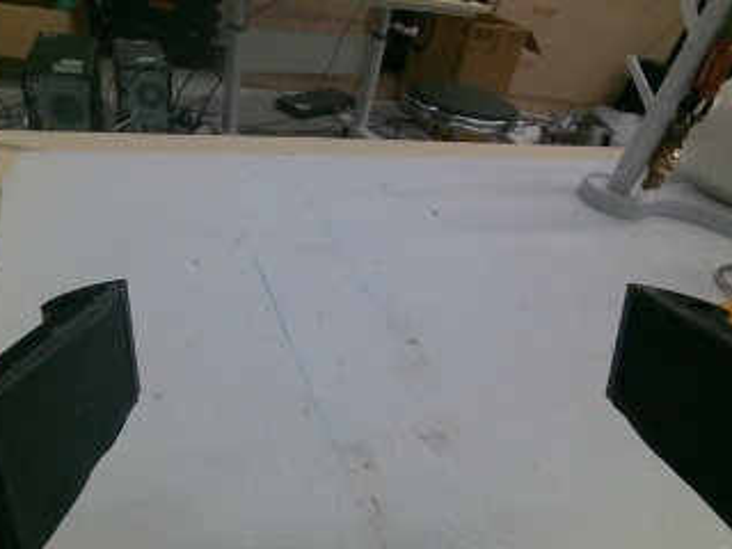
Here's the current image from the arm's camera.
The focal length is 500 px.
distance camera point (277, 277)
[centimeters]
About 26.6 centimeters.
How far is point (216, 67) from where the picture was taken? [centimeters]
Roughly 251.3 centimeters.
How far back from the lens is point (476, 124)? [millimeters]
Looks like 1292 millimeters.
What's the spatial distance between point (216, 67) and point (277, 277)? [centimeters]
Roughly 259.8 centimeters.
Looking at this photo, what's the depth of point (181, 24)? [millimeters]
Depth: 2365 millimeters.
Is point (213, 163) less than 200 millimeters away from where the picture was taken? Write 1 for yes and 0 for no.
0
